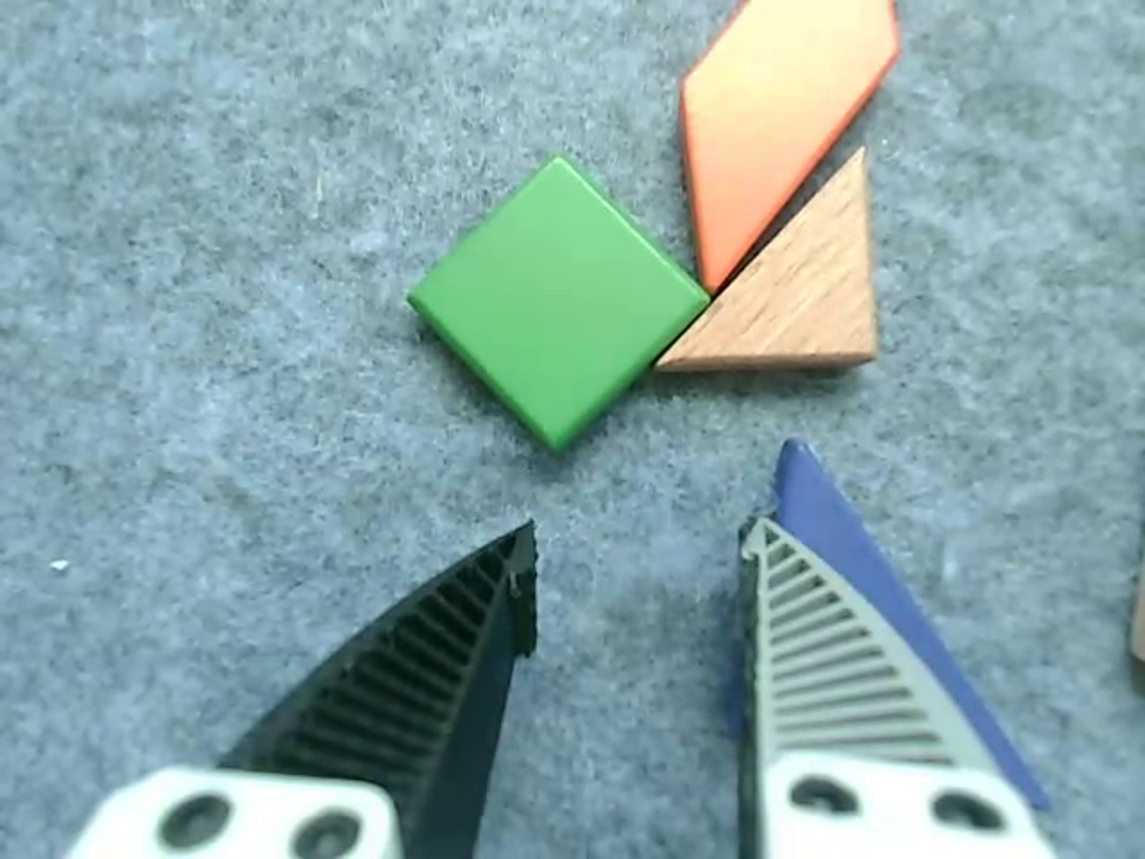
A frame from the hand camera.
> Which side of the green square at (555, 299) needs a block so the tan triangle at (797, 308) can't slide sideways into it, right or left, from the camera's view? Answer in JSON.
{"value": "right"}
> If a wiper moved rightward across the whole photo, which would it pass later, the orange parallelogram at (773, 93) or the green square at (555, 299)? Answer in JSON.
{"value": "the orange parallelogram"}
